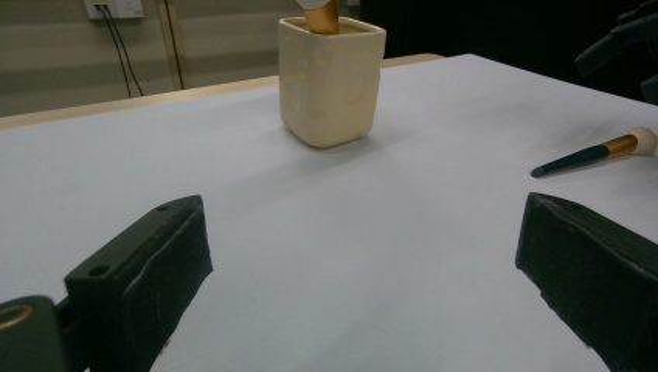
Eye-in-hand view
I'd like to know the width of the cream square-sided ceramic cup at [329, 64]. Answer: About 9.7 centimetres
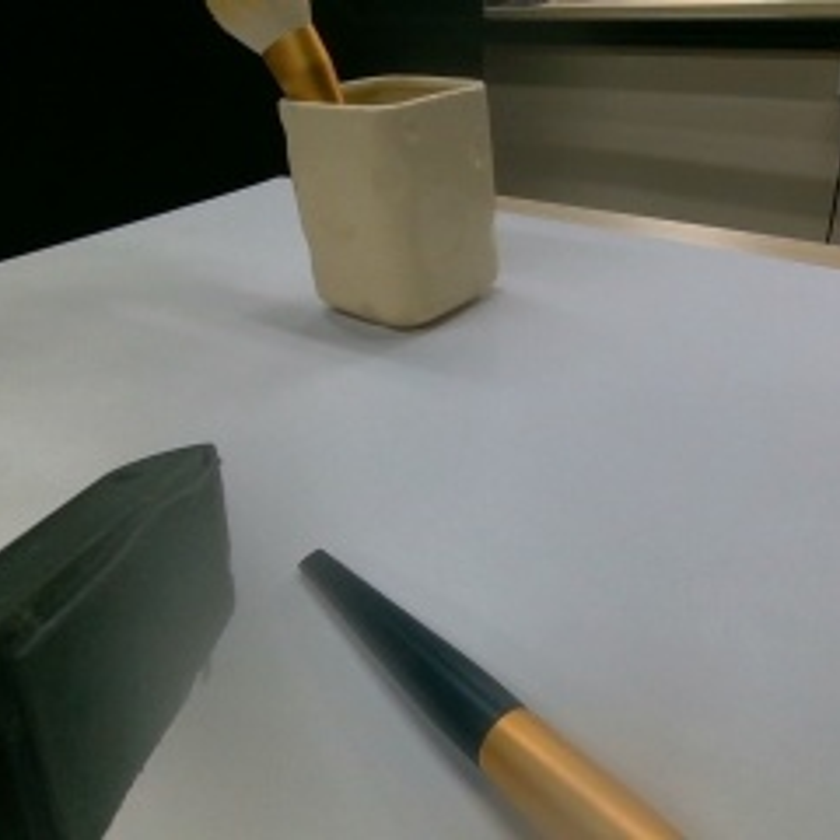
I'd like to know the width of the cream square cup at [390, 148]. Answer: About 9.3 centimetres
